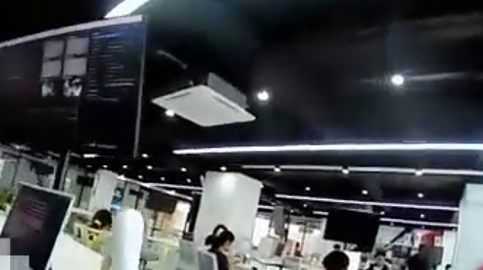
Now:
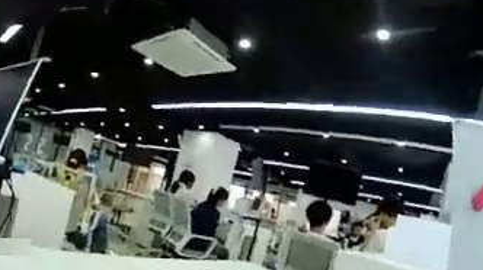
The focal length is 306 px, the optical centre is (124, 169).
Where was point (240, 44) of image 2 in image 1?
[258, 96]
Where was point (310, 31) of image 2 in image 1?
[326, 77]
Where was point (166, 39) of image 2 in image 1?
[186, 95]
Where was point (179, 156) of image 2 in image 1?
[203, 196]
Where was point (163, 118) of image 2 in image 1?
[185, 161]
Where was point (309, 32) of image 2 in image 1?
[325, 78]
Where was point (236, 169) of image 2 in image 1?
[259, 204]
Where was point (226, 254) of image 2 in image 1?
out of view
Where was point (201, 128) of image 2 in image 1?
[223, 169]
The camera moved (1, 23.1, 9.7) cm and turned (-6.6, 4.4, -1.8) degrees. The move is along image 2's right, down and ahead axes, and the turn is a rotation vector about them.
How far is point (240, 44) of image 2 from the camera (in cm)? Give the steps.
Same point in image 1: (258, 96)
Lens distortion: too large to triangulate
Depth ≈ 314.5 cm
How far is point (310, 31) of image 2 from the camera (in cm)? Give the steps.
Same point in image 1: (326, 77)
Lens distortion: too large to triangulate
Depth ≈ 242.2 cm
